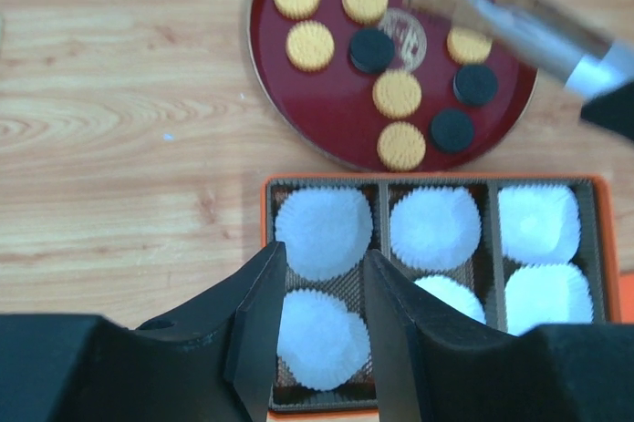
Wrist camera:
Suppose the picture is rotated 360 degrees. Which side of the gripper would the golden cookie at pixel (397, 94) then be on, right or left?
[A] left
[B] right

[B] right

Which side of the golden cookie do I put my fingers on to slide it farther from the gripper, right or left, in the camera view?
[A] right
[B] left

[B] left

